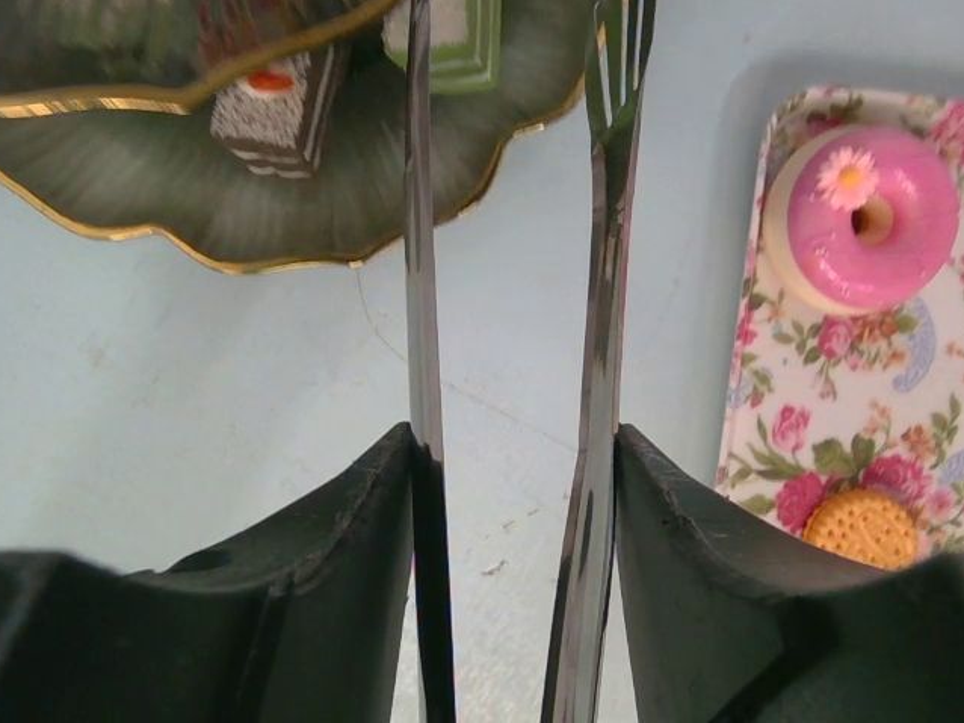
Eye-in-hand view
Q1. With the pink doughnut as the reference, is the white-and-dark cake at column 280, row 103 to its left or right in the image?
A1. left

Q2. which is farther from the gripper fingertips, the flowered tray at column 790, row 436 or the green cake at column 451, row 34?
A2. the flowered tray

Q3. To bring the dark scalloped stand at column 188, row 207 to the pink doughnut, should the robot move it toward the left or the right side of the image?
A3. right

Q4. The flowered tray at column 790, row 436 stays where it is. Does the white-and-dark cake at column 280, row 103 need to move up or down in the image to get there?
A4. down

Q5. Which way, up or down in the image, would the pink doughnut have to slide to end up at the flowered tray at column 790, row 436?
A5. down

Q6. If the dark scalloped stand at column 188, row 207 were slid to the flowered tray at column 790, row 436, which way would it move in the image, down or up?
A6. down

